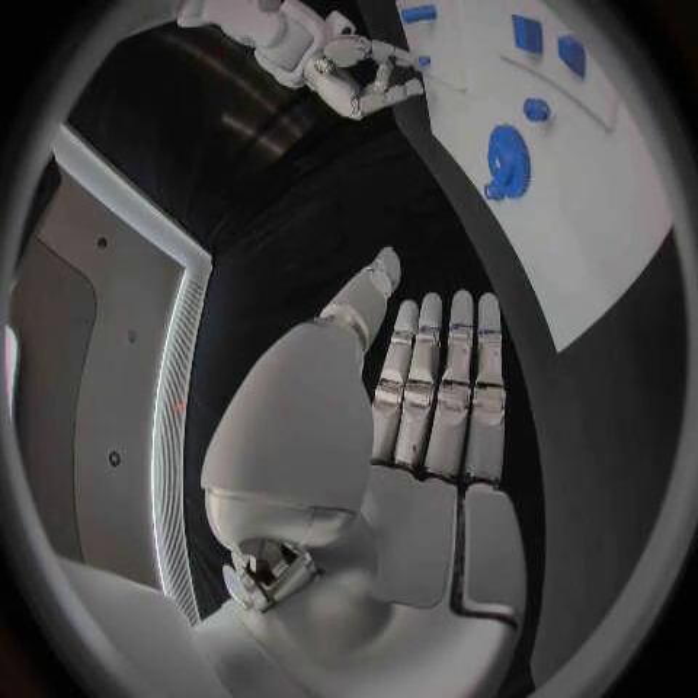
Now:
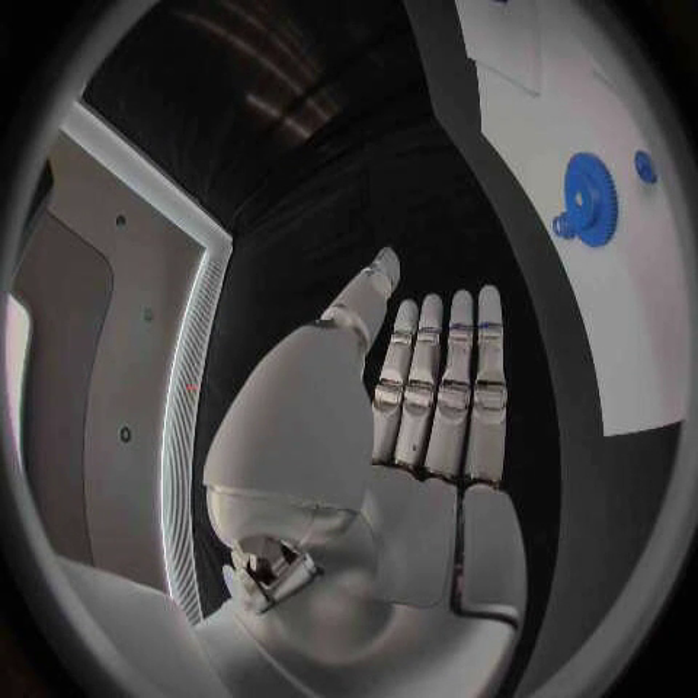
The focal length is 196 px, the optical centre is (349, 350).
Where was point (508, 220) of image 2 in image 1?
[457, 206]
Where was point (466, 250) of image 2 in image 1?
[433, 246]
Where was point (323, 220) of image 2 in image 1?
[299, 232]
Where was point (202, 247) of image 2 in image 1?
[182, 267]
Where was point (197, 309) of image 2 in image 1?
[179, 328]
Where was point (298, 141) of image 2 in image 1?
[273, 158]
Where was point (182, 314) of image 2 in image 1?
[165, 334]
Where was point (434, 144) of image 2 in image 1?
[401, 153]
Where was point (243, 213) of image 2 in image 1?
[221, 231]
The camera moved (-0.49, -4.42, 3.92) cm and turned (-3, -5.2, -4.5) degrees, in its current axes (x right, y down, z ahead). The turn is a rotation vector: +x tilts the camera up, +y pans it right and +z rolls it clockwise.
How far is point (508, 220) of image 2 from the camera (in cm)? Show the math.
In image 1: (457, 206)
Lens distortion: too large to triangulate
Depth ≈ 20.2 cm
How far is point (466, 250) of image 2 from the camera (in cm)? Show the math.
In image 1: (433, 246)
Lens distortion: too large to triangulate
Depth ≈ 61.2 cm
